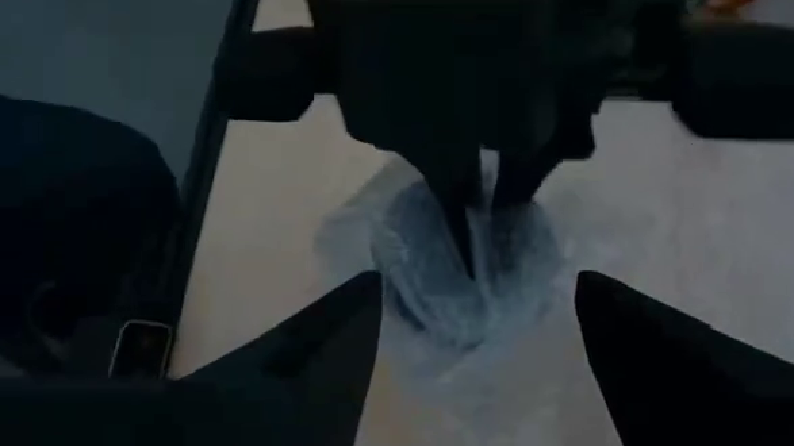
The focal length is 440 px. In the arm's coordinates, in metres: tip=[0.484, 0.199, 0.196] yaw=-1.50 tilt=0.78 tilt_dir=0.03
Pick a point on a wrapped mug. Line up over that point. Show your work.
Wrapped mug: at (460, 268)
Spot straight below the gripper: (452, 340)
Offset right in the picture ≈ 0.003 m
Offset up in the picture ≈ 0.028 m
Picture right, in the arm's axes = (cos(yaw), sin(yaw)) = (cos(-1.50), sin(-1.50)) = (0.071, -0.997)
Picture up, in the arm's axes = (-sin(yaw), cos(yaw)) = (0.997, 0.071)
Move = offset right × picture right + offset up × picture up = 0.003 × (0.071, -0.997) + 0.028 × (0.997, 0.071) = (0.028, -0.001) m
Goal = tip + move = (0.484, 0.199) + (0.028, -0.001) = (0.512, 0.198) m
Distance to move = √(0.028² + (-0.001)²) = 0.028 m
Already lined up (within 0.02 m)? 0.028 ≥ 0.02, so no
